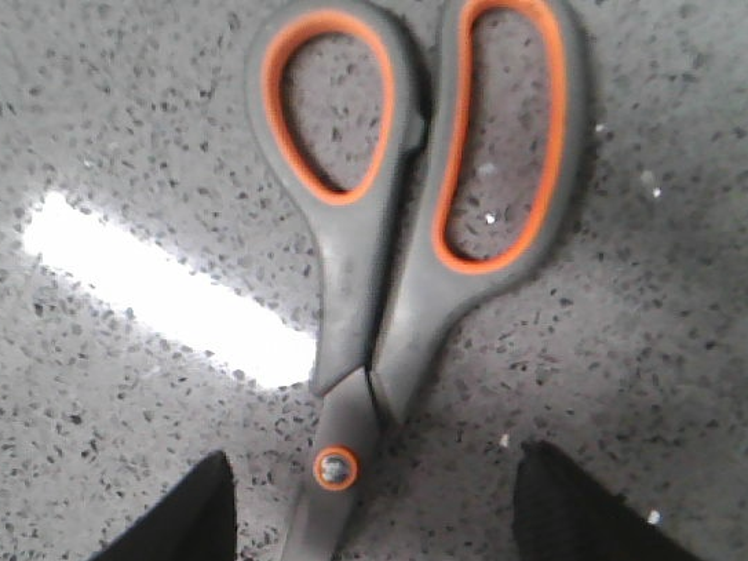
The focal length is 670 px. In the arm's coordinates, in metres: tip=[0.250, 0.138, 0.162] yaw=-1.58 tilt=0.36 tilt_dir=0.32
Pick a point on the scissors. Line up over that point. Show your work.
Scissors: pixel (383, 331)
Where the gripper would land: (407, 438)
Offset right in the image ≈ -0.004 m
Offset up in the image ≈ 0.027 m
Image right, in the arm's axes = (cos(yaw), sin(yaw)) = (cos(-1.58), sin(-1.58)) = (-0.009, -1.000)
Image up, in the arm's axes = (-sin(yaw), cos(yaw)) = (1.000, -0.009)
Move = offset right * image right + offset up * image up = -0.004 * (-0.009, -1.000) + 0.027 * (1.000, -0.009) = (0.027, 0.004) m
New position = tip + move = (0.250, 0.138) + (0.027, 0.004) = (0.277, 0.142) m
Distance to move = sqrt(0.027^2 + 0.004^2) = 0.027 m
Lined up to begin with (within 0.02 m)? 0.027 >= 0.02, so no
